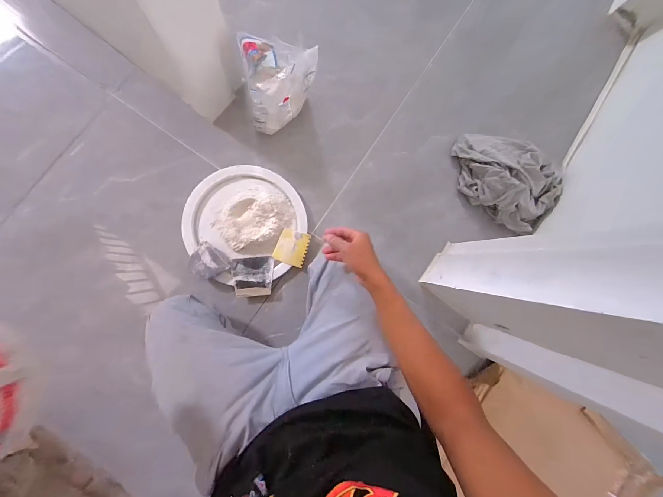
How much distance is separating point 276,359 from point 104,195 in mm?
642

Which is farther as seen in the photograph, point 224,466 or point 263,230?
point 263,230

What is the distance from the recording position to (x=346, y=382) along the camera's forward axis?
45.8 centimetres

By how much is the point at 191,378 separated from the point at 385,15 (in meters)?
1.07

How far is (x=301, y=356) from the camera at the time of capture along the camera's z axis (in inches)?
19.77

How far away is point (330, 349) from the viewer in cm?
49.7

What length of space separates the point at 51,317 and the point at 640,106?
1710mm

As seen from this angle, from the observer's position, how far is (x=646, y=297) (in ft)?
1.01

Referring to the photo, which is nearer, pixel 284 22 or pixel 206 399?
pixel 206 399

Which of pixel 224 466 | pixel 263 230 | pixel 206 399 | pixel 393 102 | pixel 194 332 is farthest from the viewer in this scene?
pixel 393 102

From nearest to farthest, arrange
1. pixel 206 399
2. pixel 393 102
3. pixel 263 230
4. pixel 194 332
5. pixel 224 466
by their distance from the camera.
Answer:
1. pixel 224 466
2. pixel 206 399
3. pixel 194 332
4. pixel 263 230
5. pixel 393 102

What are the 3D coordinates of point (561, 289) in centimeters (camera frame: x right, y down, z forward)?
(35.7, 6.4, 43.3)

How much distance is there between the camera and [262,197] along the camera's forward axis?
72.1 cm

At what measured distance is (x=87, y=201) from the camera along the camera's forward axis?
721 mm

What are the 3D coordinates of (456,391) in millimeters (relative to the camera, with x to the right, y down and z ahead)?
(161, 185, 361)

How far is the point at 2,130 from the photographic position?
671 mm

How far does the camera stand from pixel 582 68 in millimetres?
1013

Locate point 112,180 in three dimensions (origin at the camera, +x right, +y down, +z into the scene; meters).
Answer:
(-0.576, -0.179, 0.734)

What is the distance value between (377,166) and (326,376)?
57.5 centimetres

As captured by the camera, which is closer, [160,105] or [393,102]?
[160,105]

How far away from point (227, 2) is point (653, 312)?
1176mm

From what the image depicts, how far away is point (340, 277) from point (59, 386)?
28.30 inches

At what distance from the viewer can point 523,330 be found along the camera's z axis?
21.84 inches
